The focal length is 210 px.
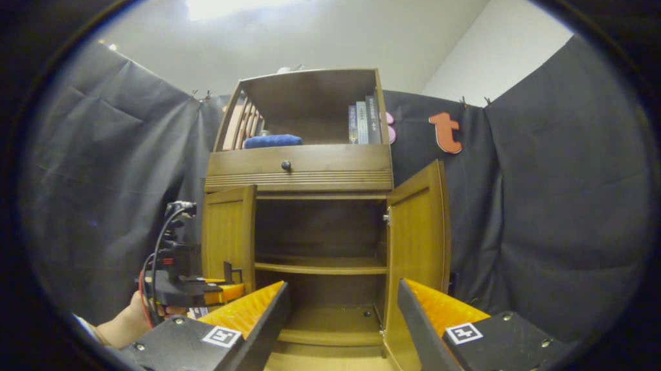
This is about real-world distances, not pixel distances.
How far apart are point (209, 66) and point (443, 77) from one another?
2726mm

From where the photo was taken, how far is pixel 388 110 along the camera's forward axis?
1055 mm

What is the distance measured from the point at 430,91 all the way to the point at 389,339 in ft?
8.783

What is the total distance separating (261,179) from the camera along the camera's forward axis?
54.9 centimetres

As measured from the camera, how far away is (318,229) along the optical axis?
2.877ft

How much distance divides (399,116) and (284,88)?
2.073 ft

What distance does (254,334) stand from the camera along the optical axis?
69 mm

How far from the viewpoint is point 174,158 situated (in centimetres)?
81.5

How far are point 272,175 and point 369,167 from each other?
26.7 centimetres

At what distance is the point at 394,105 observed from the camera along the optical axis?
106.4 cm

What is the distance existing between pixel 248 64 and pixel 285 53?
465mm

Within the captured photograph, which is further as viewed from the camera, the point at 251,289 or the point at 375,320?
the point at 375,320

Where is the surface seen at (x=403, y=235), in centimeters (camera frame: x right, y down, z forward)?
(15.2, 11.8, 39.5)

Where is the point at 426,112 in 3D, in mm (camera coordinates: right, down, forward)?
(552, -500, 1045)

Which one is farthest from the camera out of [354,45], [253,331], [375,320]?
[354,45]

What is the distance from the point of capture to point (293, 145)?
2.001ft

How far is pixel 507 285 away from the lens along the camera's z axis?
0.647 m

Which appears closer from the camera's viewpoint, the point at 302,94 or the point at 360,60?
the point at 302,94

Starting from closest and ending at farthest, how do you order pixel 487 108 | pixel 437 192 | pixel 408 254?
1. pixel 437 192
2. pixel 408 254
3. pixel 487 108

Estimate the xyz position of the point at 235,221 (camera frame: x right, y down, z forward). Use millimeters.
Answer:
(-195, 81, 385)

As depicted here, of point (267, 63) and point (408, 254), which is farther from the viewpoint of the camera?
point (267, 63)

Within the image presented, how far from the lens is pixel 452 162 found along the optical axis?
0.947 metres

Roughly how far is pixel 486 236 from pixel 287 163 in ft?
3.409
